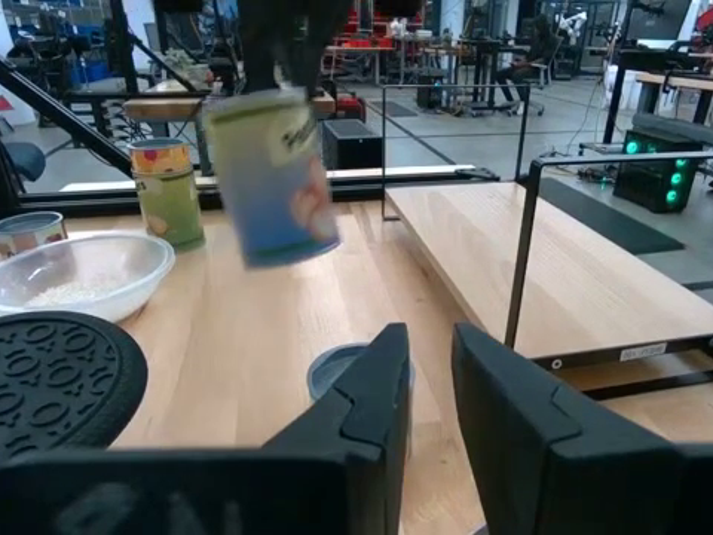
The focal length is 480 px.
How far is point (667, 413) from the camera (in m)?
0.34
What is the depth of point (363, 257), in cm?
57.3
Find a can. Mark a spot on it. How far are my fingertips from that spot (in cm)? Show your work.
Where the fingertips would meet: pixel (433, 351), depth ≈ 10.9 cm
Can: pixel (165, 190), depth ≈ 54.5 cm
Forward = object depth − fingertip depth = 54.5 − 10.9 = 43.6 cm
Right of the fingertips ≈ -26.0 cm
Down from the fingertips ≈ -10.7 cm
Distance = √(forward² + right² + down²) = √(43.6² + (-26.0)² + (-10.7)²) = 51.9 cm
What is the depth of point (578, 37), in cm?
415.0
